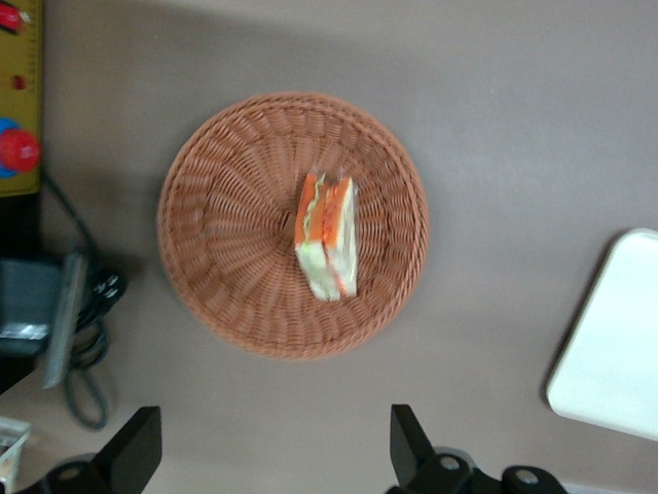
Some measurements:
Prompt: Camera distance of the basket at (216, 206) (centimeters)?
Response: approx. 46.7 centimeters

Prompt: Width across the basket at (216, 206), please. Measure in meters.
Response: approx. 0.289 meters

